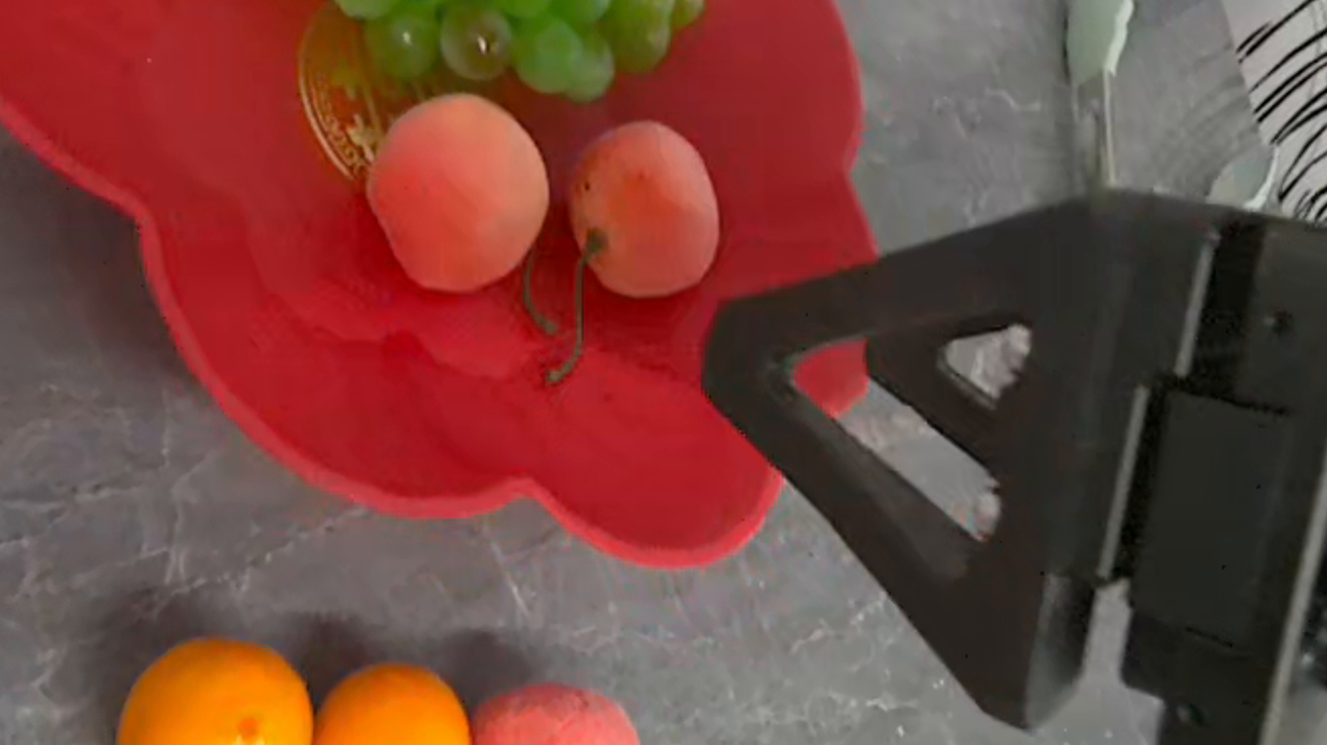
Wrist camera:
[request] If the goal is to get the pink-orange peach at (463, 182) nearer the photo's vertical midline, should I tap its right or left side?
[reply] left
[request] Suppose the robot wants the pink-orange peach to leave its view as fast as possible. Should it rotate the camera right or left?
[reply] right
